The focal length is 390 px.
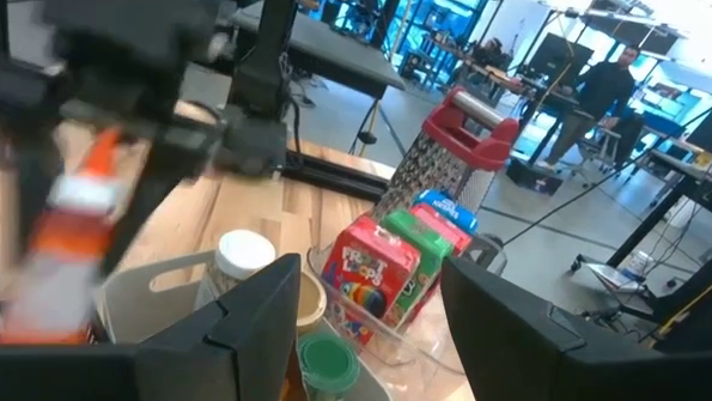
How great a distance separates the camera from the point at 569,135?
13.408 ft

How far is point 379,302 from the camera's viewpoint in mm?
360

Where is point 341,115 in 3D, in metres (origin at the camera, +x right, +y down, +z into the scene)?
(-0.138, -0.782, 3.586)

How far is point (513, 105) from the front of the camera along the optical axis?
4.44 meters

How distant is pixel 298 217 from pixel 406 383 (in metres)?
0.31

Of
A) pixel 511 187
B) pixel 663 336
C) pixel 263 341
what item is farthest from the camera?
pixel 511 187

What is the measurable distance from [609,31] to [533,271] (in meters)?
3.12

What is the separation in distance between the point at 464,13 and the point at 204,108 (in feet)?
15.03

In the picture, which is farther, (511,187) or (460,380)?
(511,187)

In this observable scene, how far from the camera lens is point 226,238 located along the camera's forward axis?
0.988 feet

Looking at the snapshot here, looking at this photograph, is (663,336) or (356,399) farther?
(663,336)

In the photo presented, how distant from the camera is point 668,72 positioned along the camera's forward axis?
13.537 ft

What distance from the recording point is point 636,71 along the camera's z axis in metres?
4.21

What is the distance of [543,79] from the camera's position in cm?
411.0

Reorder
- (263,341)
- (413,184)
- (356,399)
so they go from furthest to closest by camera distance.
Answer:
(413,184) > (356,399) > (263,341)

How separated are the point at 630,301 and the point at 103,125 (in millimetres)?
3109

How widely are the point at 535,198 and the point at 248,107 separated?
397.2 centimetres

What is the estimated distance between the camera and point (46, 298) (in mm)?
177

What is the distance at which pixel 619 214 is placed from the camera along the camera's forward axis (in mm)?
4601

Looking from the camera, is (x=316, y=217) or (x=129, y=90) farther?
(x=316, y=217)

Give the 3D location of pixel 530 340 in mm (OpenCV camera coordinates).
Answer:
(29, 23, 65)

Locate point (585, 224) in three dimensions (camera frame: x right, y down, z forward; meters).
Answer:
(2.263, 0.237, 3.880)

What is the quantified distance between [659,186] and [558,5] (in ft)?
9.44
